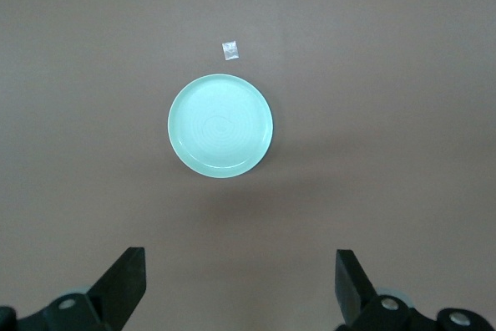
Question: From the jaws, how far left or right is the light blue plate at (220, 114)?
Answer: 0.067 m to the left

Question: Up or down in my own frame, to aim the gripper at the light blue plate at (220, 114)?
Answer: Up

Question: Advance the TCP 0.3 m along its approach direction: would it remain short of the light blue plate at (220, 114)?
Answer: Yes

